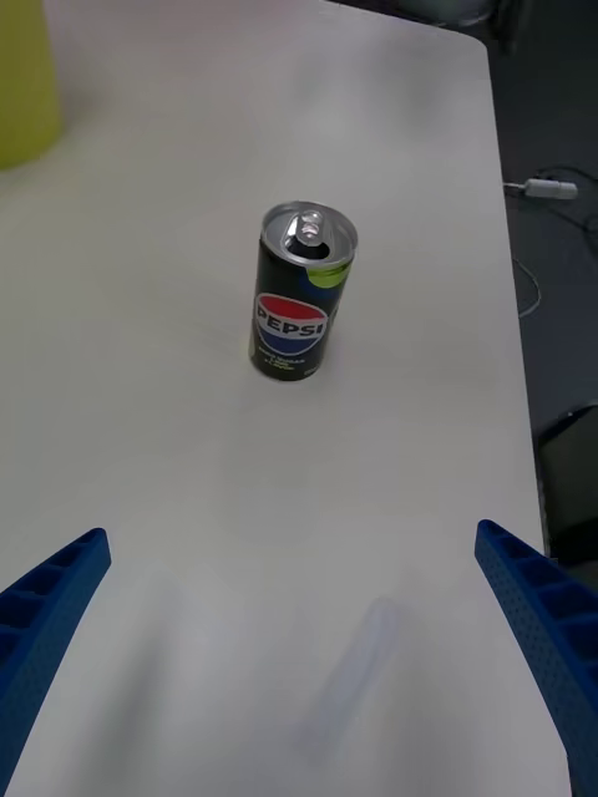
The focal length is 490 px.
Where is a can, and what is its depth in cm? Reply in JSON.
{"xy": [304, 264], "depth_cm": 24.6}
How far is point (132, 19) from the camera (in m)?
0.597
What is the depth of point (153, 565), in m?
0.252
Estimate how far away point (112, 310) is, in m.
0.341
